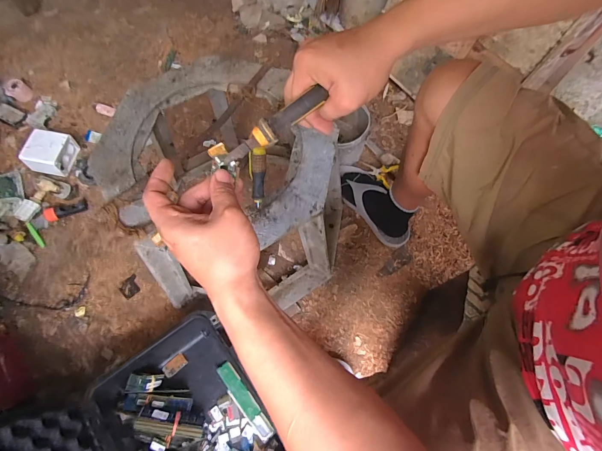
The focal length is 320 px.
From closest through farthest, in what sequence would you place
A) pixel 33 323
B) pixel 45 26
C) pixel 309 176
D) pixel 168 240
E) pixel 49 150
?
pixel 168 240
pixel 309 176
pixel 33 323
pixel 49 150
pixel 45 26

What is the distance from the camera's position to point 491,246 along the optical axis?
17.98 inches

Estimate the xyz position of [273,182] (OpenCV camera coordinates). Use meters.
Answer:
(-0.076, -0.121, 0.890)

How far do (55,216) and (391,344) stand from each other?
93.1 centimetres

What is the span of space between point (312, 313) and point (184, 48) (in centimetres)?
100.2

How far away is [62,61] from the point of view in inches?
41.30

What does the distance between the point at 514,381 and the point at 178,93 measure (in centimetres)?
64.8

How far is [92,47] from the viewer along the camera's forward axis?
42.83 inches

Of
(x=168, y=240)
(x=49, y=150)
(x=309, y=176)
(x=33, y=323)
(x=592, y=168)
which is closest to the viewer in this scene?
(x=168, y=240)

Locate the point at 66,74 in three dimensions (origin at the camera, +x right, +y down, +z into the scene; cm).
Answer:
(-76.9, -49.4, 104.0)

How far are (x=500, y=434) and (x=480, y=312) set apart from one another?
216 mm

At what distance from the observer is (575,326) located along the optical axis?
260mm

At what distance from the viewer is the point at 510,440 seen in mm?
285

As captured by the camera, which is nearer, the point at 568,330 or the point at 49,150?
the point at 568,330

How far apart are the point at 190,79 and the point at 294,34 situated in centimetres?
75.0

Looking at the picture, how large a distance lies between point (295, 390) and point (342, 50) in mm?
277

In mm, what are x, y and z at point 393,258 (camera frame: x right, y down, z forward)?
(247, 89, 850)

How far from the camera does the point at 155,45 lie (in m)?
1.101

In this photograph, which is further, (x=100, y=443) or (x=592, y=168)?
(x=100, y=443)

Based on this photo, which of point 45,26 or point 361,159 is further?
point 45,26

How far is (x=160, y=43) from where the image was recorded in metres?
1.152

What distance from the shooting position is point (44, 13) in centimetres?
109.5

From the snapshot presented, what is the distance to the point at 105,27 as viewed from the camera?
3.596 ft
